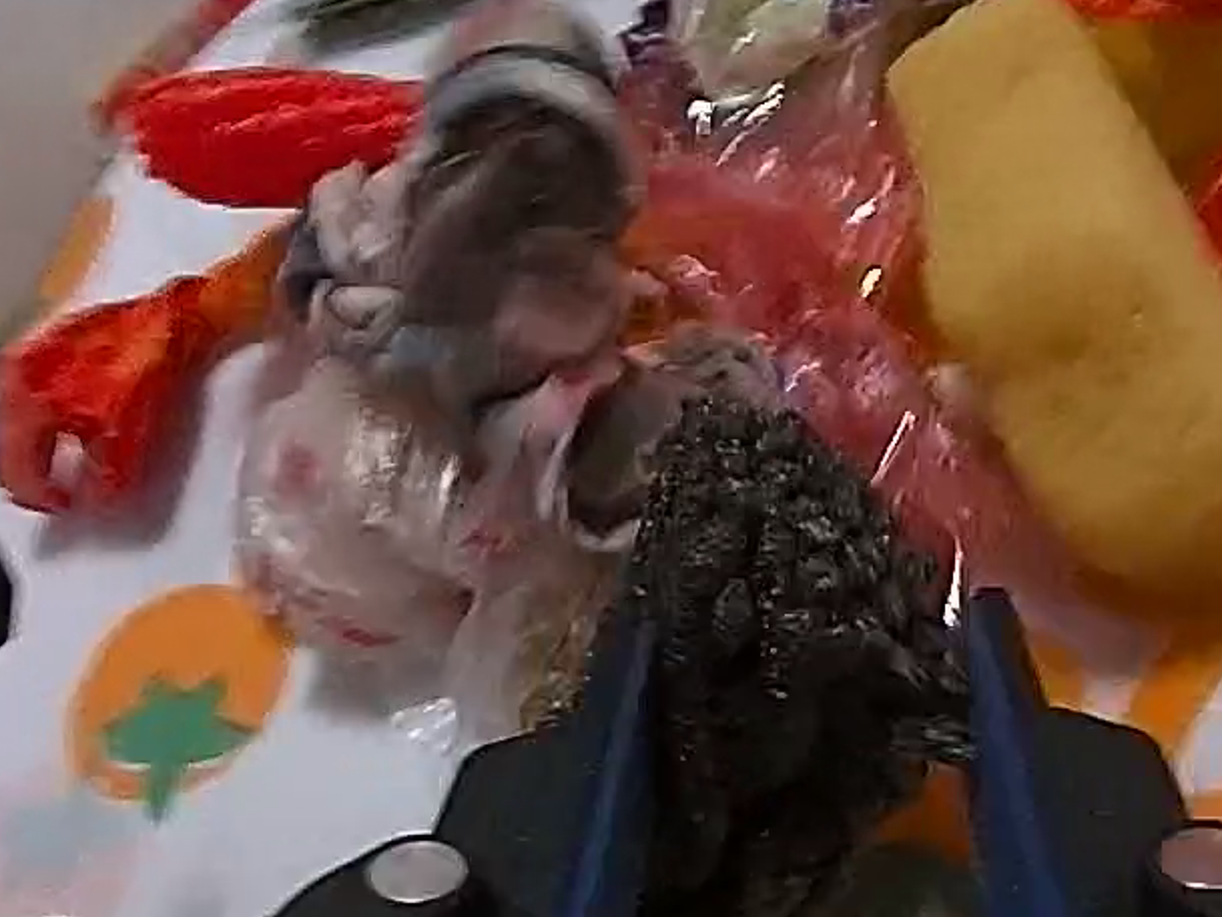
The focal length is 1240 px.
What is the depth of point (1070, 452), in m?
0.140
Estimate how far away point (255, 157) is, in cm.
23.9
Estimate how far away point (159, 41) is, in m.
1.832
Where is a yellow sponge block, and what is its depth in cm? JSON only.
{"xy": [1102, 318], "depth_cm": 13.9}
